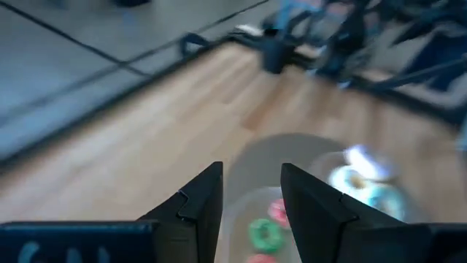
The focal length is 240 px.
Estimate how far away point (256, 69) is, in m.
0.746
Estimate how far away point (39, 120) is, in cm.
167.2
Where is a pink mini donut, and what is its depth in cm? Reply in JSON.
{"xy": [276, 211], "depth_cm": 36.8}
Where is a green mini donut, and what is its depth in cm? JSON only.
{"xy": [265, 232], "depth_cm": 34.0}
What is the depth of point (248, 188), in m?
0.418
